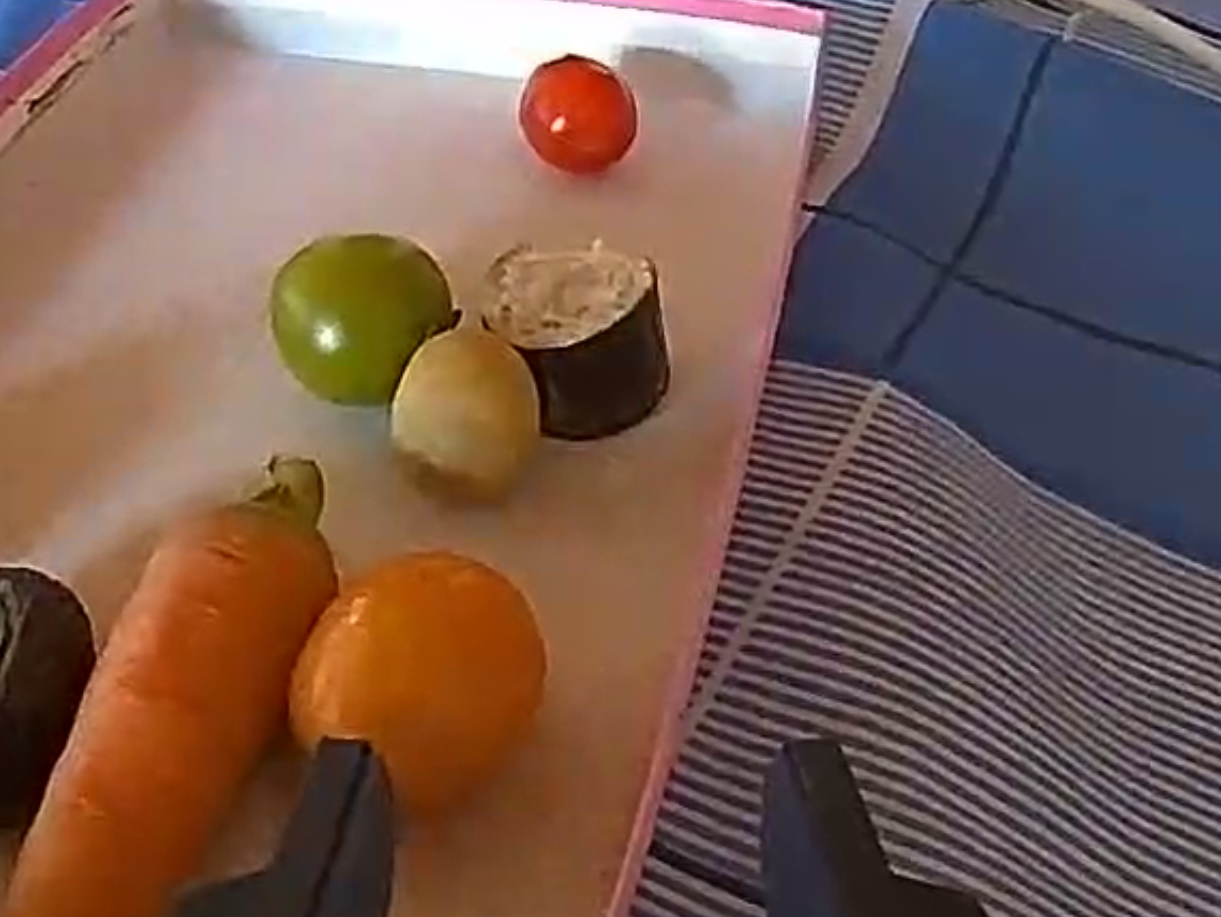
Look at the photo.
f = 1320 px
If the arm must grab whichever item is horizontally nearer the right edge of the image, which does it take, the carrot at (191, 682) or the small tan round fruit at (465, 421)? the small tan round fruit
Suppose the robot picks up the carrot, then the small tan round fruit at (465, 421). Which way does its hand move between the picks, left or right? right
